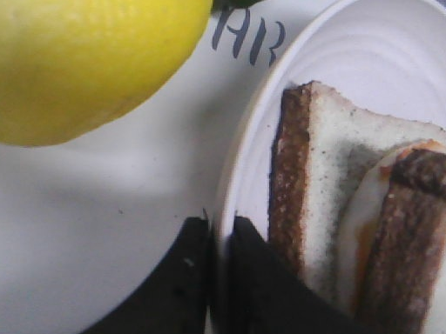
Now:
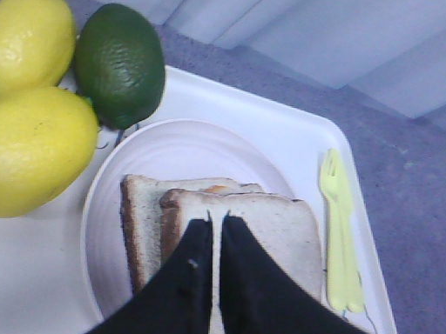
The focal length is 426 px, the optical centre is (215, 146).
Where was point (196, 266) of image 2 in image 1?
on the gripper
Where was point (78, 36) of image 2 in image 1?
out of view
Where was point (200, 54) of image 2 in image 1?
out of view
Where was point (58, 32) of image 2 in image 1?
out of view
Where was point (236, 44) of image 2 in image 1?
out of view
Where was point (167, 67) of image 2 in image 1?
out of view
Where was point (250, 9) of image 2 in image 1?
out of view
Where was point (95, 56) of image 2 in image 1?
out of view
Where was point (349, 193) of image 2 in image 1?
out of view
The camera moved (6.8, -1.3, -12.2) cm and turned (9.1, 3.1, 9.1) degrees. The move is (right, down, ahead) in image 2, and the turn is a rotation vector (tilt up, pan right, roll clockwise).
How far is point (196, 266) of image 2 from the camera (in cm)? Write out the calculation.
In image 1: it moves with the camera, so can't triangulate
Estimated depth ~ 9.0 cm
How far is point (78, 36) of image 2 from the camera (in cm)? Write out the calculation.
In image 1: out of view, so can't triangulate
Estimated depth ~ 28.6 cm
